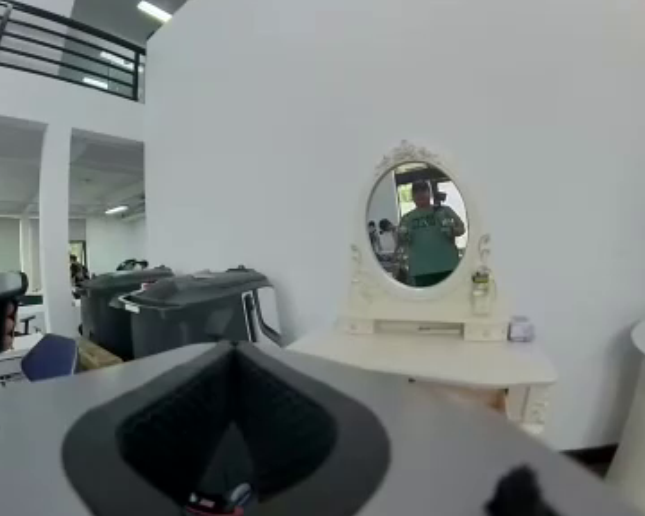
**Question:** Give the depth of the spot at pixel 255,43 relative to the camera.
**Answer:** 1.48 m

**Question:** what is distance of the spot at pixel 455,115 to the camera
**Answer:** 1.13 m

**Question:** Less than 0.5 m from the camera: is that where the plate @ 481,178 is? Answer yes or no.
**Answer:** not in this picture

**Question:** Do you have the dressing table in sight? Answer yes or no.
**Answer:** yes

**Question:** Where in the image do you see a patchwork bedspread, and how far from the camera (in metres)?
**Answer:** no patchwork bedspread in view

